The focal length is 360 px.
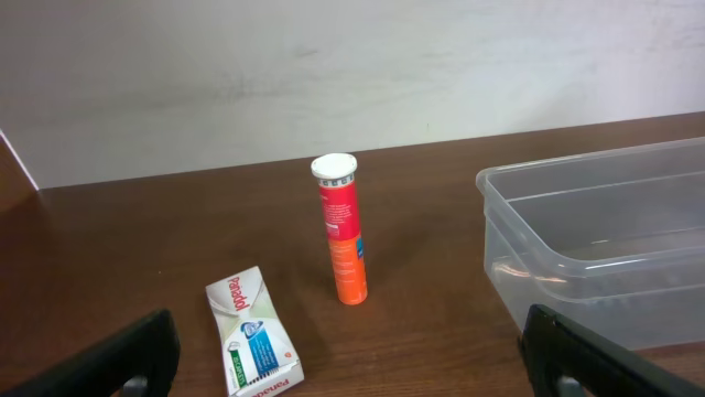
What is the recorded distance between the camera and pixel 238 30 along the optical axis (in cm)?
53.6

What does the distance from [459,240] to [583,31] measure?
42.3 cm

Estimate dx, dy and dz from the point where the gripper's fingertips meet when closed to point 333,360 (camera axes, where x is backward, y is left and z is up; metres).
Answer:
(-0.185, 0.015, -0.092)

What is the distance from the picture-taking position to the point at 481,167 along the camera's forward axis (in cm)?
53.4

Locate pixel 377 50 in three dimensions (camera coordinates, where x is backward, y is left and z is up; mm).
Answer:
(-557, -37, 233)

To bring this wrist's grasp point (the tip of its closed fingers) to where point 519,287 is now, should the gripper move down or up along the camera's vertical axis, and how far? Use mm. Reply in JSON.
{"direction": "down", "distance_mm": 32}

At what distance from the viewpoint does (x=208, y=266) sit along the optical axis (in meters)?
0.40

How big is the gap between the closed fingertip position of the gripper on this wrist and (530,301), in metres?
0.20

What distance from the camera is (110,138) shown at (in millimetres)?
612

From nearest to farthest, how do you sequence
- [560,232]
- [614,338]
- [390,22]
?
[614,338]
[560,232]
[390,22]

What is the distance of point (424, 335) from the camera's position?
0.954ft

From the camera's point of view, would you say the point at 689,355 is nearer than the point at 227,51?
Yes

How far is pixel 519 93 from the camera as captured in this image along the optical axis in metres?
0.60

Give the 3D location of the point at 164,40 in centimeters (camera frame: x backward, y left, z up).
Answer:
(-53.8, 28.7, 24.2)

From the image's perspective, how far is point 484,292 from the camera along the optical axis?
0.32m

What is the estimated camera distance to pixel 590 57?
1.876 feet

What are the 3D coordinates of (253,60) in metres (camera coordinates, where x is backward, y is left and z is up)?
(-0.558, 0.156, 0.219)

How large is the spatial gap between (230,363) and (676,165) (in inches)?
16.23

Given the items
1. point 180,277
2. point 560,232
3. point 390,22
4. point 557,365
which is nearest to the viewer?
point 557,365

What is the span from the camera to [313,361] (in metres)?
0.28

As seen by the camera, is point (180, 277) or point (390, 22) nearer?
point (180, 277)

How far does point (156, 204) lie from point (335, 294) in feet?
1.18

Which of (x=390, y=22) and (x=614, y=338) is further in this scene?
(x=390, y=22)

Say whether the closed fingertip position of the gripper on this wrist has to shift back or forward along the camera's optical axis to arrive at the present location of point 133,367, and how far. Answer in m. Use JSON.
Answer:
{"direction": "back", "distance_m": 0.019}

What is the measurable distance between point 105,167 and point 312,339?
0.56 m

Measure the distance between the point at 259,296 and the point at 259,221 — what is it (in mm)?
173

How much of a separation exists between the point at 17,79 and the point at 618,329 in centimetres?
82.5
